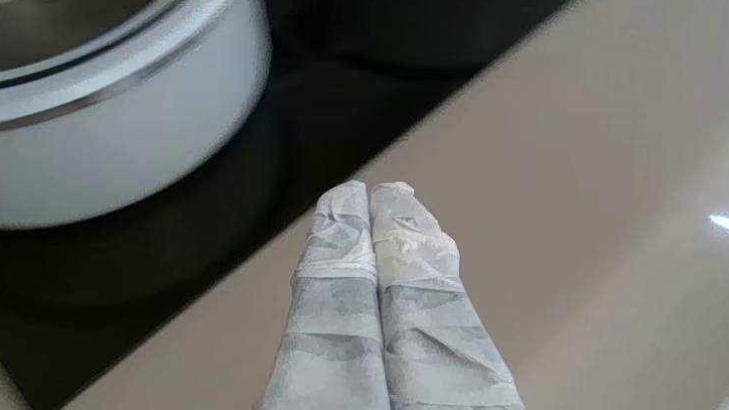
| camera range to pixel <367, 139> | 504 millimeters |
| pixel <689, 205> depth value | 460 millimeters |
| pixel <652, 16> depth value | 583 millimeters |
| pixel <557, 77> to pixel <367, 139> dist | 166 millimeters |
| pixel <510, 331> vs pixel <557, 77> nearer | pixel <510, 331> |
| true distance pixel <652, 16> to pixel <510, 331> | 337 millimeters |
